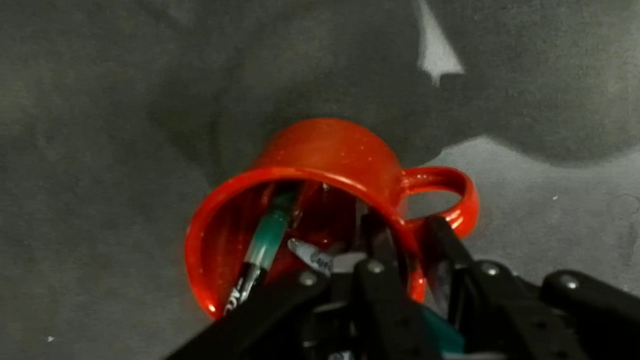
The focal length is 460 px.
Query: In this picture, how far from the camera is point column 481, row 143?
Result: Around 0.229 m.
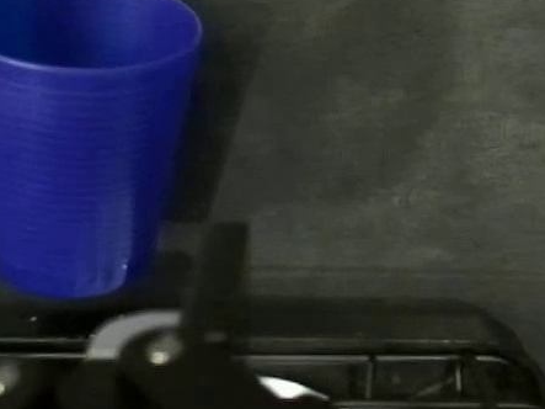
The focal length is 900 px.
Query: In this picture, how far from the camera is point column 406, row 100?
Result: Around 0.351 m.
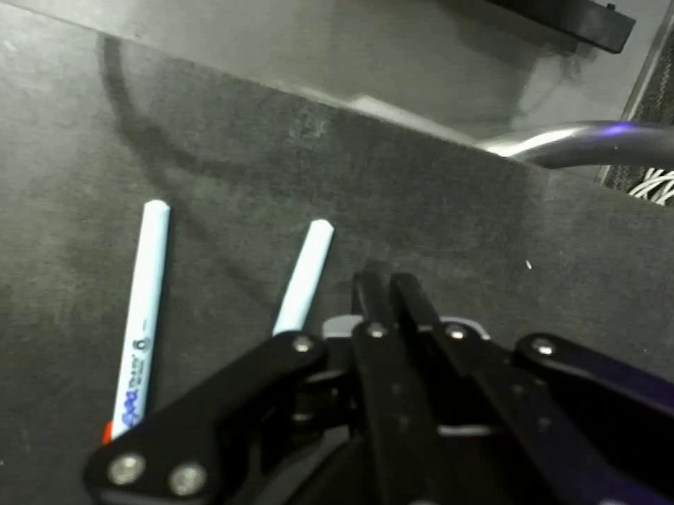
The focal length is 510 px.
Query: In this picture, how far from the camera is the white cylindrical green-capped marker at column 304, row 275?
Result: Around 0.176 m.
